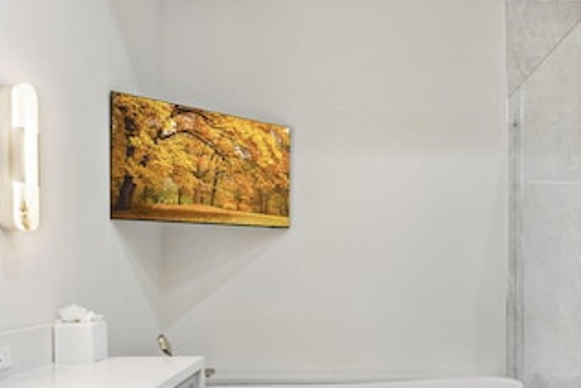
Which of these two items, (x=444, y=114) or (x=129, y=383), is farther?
(x=444, y=114)

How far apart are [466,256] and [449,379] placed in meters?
0.71

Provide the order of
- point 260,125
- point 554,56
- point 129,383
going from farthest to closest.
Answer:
point 260,125 → point 554,56 → point 129,383

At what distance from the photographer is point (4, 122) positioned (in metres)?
2.19

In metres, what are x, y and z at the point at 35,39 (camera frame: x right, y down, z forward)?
(-0.88, -0.53, 2.45)

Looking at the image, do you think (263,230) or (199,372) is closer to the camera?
(199,372)

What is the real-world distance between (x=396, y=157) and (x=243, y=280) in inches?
43.9

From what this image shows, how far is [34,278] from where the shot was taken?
2.34 m

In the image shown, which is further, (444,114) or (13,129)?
(444,114)

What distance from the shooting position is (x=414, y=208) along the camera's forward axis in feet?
12.4

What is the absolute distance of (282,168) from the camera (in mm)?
3764

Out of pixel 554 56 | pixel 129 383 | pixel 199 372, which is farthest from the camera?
pixel 554 56

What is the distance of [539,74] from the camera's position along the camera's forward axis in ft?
11.0

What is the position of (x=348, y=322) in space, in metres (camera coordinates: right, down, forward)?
(0.33, 0.73, 3.73)

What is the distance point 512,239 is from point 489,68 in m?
0.99

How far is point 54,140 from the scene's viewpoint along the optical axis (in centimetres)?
259

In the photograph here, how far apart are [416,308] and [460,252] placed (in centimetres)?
40

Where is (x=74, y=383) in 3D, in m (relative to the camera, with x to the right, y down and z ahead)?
(-0.64, 0.57, 1.99)

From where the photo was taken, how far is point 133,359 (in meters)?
2.48

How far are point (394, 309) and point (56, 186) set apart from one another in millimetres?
1971

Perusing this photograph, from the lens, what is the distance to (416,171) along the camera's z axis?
3.80m

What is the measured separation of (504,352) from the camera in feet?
12.0

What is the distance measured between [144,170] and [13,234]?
3.63 feet
